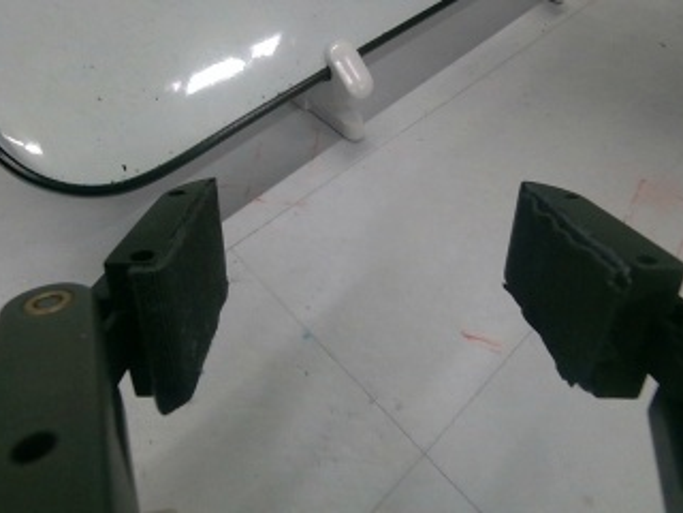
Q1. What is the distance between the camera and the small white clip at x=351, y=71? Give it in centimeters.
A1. The distance from the camera to the small white clip at x=351, y=71 is 17.0 cm.

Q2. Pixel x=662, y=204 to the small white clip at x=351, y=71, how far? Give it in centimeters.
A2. Straight-line distance, pixel x=662, y=204 to the small white clip at x=351, y=71: 14.1 cm.

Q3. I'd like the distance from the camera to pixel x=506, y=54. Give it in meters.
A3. Along the camera's viewing axis, pixel x=506, y=54 is 0.237 m out.

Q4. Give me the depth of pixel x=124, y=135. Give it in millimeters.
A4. Measured from the camera, pixel x=124, y=135 is 136 mm away.

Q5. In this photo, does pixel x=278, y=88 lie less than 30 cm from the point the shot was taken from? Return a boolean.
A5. True

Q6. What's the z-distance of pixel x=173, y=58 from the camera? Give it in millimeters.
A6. From the lens, pixel x=173, y=58 is about 142 mm away.

